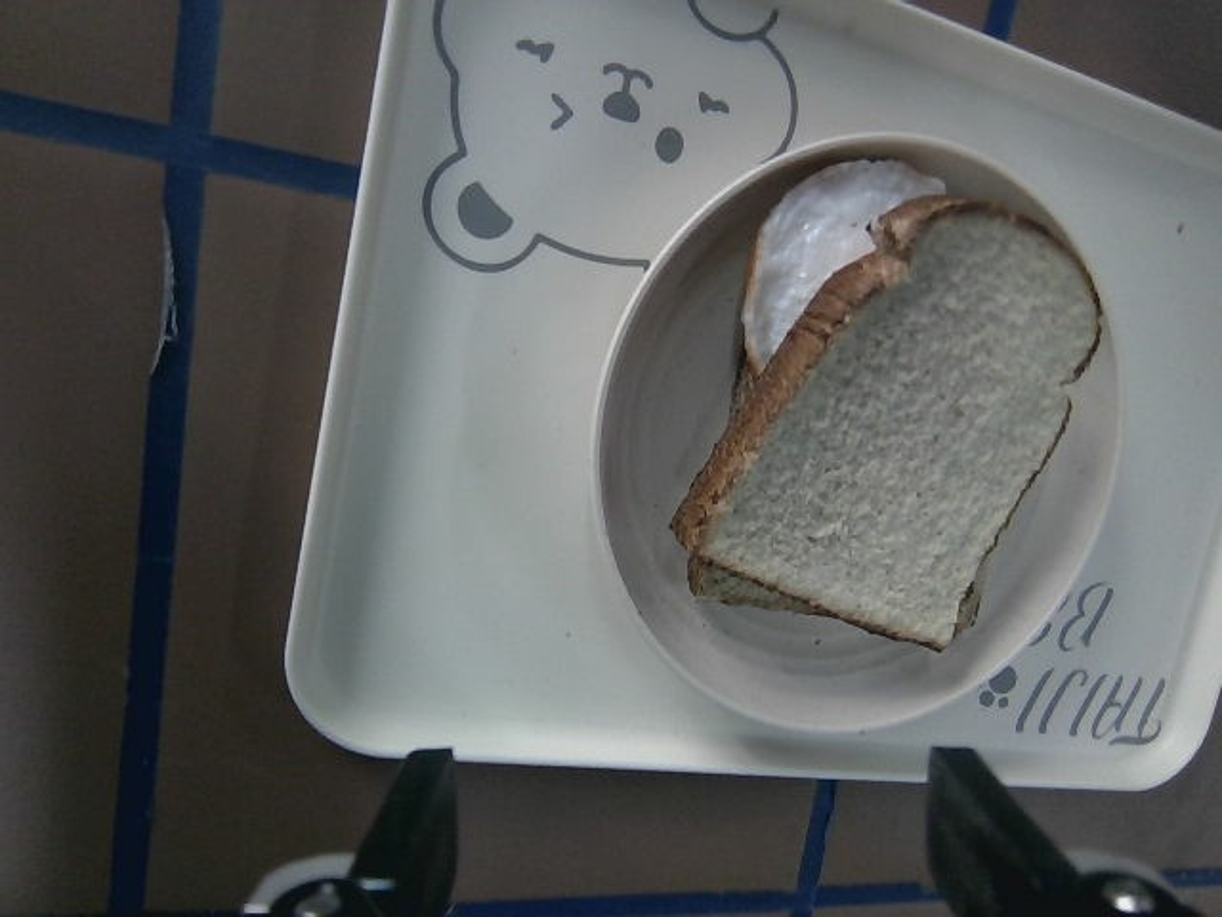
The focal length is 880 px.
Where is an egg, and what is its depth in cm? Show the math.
Location: (816, 230)
Edges: (741, 313), (898, 161)
Apparent size = √((898 − 741)² + (313 − 161)²) = 219 px
Physical size ≈ 6.4 cm
Depth = focal length × physical size / apparent size = 880 × 6.4 / 219 = 25.7 cm
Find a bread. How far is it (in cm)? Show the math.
Location: (854, 495)
Edges: (801, 609), (996, 207)
Apparent size = √((996 − 801)² + (609 − 207)²) = 447 px
Physical size ≈ 12.8 cm
Depth = focal length × physical size / apparent size = 880 × 12.8 / 447 = 25.2 cm
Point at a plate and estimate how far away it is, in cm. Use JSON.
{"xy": [787, 669], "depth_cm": 32.4}
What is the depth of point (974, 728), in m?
0.359
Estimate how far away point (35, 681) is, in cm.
25.5
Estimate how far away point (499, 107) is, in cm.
26.6
